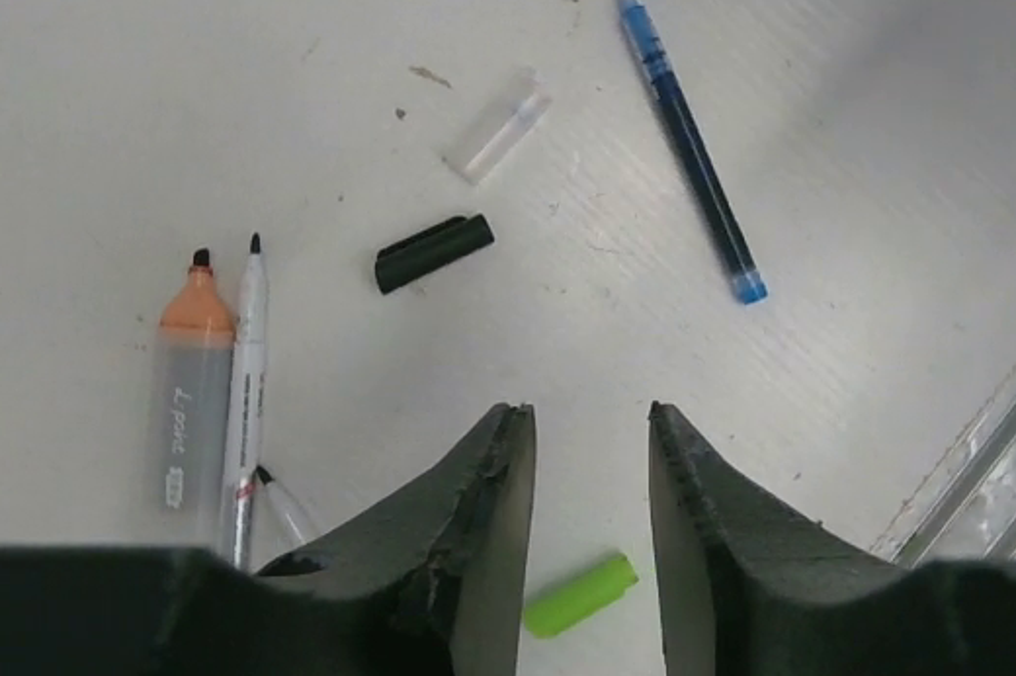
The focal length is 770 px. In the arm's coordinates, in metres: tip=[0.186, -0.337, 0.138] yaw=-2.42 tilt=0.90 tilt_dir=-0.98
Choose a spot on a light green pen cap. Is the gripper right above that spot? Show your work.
Light green pen cap: at (563, 606)
Spot straight below the gripper: (538, 381)
Error right in the picture ≈ 0.009 m
Error up in the picture ≈ -0.078 m
Picture right, in the arm's axes = (cos(yaw), sin(yaw)) = (cos(-2.42), sin(-2.42)) = (-0.751, -0.661)
Picture up, in the arm's axes = (-sin(yaw), cos(yaw)) = (0.661, -0.751)
Move = error right × picture right + error up × picture up = 0.009 × (-0.751, -0.661) + (-0.078) × (0.661, -0.751) = (-0.058, 0.053) m
Target = tip + move = (0.186, -0.337) + (-0.058, 0.053) = (0.128, -0.284) m
Distance to move = √((-0.058)² + 0.053²) = 0.079 m
Lined up (within 0.02 m)? 0.079 ≥ 0.02, so no
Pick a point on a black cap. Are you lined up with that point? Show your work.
Black cap: at (434, 249)
Spot straight below the gripper: (538, 381)
Error right in the picture ≈ -0.035 m
Error up in the picture ≈ 0.045 m
Picture right, in the arm's axes = (cos(yaw), sin(yaw)) = (cos(-2.42), sin(-2.42)) = (-0.751, -0.661)
Picture up, in the arm's axes = (-sin(yaw), cos(yaw)) = (0.661, -0.751)
Move = error right × picture right + error up × picture up = -0.035 × (-0.751, -0.661) + 0.045 × (0.661, -0.751) = (0.056, -0.011) m
Target = tip + move = (0.186, -0.337) + (0.056, -0.011) = (0.242, -0.348) m
Distance to move = √(0.056² + (-0.011)²) = 0.057 m
Lined up (within 0.02 m)? 0.057 ≥ 0.02, so no
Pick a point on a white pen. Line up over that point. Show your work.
White pen: at (243, 446)
Spot straight below the gripper: (538, 381)
Error right in the picture ≈ -0.097 m
Error up in the picture ≈ -0.021 m
Picture right, in the arm's axes = (cos(yaw), sin(yaw)) = (cos(-2.42), sin(-2.42)) = (-0.751, -0.661)
Picture up, in the arm's axes = (-sin(yaw), cos(yaw)) = (0.661, -0.751)
Move = error right × picture right + error up × picture up = -0.097 × (-0.751, -0.661) + (-0.021) × (0.661, -0.751) = (0.059, 0.080) m
Target = tip + move = (0.186, -0.337) + (0.059, 0.080) = (0.245, -0.257) m
Distance to move = √(0.059² + 0.080²) = 0.099 m
Lined up before moving (within 0.02 m)? 0.099 ≥ 0.02, so no
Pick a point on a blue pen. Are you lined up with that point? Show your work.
Blue pen: at (690, 147)
Spot straight below the gripper: (538, 381)
Error right in the picture ≈ 0.051 m
Error up in the picture ≈ 0.082 m
Picture right, in the arm's axes = (cos(yaw), sin(yaw)) = (cos(-2.42), sin(-2.42)) = (-0.751, -0.661)
Picture up, in the arm's axes = (-sin(yaw), cos(yaw)) = (0.661, -0.751)
Move = error right × picture right + error up × picture up = 0.051 × (-0.751, -0.661) + 0.082 × (0.661, -0.751) = (0.016, -0.095) m
Target = tip + move = (0.186, -0.337) + (0.016, -0.095) = (0.202, -0.432) m
Distance to move = √(0.016² + (-0.095)²) = 0.096 m
Lined up (within 0.02 m)? 0.096 ≥ 0.02, so no
